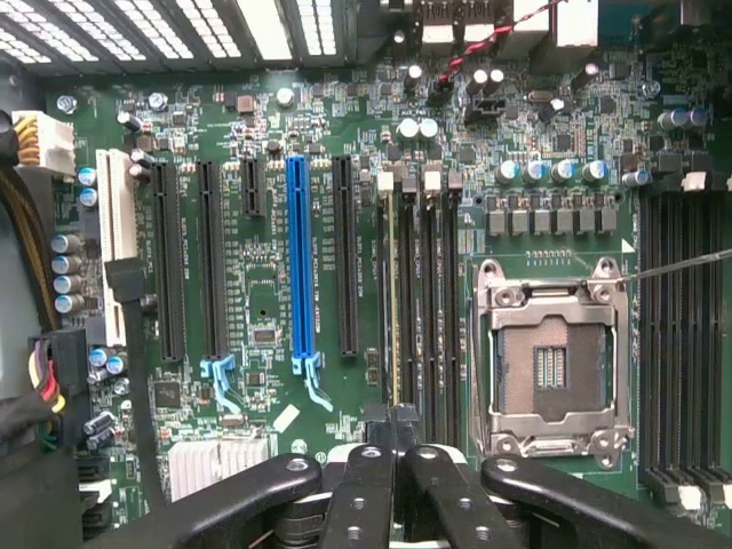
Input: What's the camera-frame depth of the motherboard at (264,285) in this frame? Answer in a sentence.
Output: Judging by eye, the motherboard at (264,285) is 8.3 in from the camera.
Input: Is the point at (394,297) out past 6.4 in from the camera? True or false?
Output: True.
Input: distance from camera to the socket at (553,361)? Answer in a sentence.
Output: In this image, the depth of the socket at (553,361) is roughly 8.4 in.
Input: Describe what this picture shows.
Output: A black robotic gripper reaches over a green computer motherboard with expansion slots, memory slots and an open metal-framed processor socket.
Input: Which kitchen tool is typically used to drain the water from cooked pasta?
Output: A colander.
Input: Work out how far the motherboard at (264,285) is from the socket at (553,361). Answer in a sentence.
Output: Taking depth into account, the motherboard at (264,285) and the socket at (553,361) are 5.6 in apart.
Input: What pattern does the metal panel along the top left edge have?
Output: It has rows of small perforated holes.
